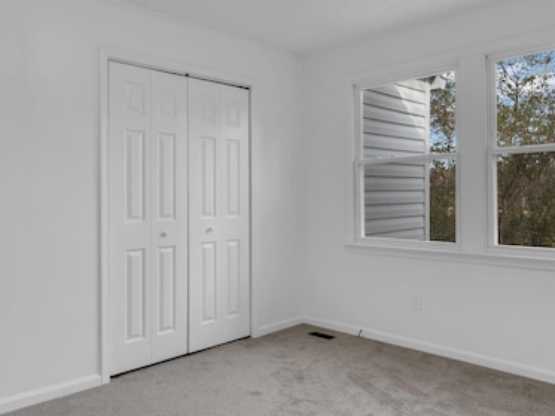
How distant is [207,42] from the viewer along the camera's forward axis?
12.6 feet

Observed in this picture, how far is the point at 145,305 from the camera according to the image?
3512 millimetres

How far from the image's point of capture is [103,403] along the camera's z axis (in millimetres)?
2930

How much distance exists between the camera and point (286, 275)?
179 inches

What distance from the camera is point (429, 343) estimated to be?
12.4 ft

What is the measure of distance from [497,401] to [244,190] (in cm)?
233

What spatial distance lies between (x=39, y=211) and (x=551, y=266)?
3093 mm

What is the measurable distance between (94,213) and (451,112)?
256cm

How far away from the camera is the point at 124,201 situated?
3.39 meters

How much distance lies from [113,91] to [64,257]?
110cm

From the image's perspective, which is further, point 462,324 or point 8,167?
point 462,324

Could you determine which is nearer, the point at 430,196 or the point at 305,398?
the point at 305,398

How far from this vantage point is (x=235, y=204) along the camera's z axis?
411cm

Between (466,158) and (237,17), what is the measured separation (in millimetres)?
1889

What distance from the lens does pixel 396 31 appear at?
391 cm

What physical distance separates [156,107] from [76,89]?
57cm

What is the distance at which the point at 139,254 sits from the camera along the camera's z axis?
3475 mm

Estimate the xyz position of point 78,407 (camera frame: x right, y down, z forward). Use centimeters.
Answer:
(-111, 112, 287)

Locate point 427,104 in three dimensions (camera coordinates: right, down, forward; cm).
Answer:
(114, -78, 387)

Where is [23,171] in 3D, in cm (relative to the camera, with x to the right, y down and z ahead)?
(-144, -21, 290)

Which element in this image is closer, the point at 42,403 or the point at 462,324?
the point at 42,403
